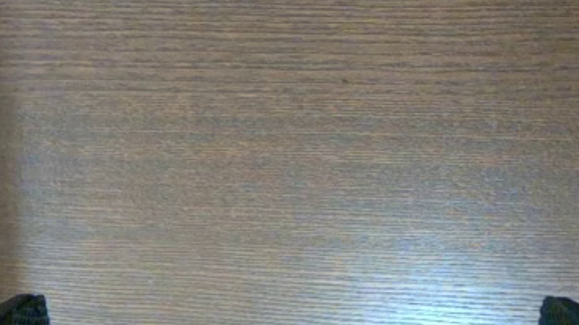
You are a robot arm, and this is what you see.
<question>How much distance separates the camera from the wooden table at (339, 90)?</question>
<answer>267 mm</answer>
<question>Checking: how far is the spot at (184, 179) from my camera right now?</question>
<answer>281 mm</answer>
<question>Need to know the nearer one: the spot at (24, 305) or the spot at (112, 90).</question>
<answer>the spot at (24, 305)</answer>
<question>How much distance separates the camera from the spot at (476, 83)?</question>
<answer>263 mm</answer>
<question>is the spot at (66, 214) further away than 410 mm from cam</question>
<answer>no</answer>
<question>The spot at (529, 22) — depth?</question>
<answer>256 mm</answer>
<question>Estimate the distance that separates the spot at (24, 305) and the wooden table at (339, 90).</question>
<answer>203 mm</answer>
